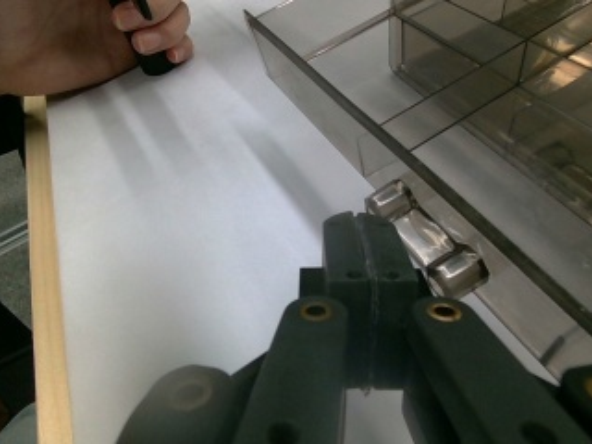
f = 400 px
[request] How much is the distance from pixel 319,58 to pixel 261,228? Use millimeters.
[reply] 124 millimeters.
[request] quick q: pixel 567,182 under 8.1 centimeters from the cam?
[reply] No.
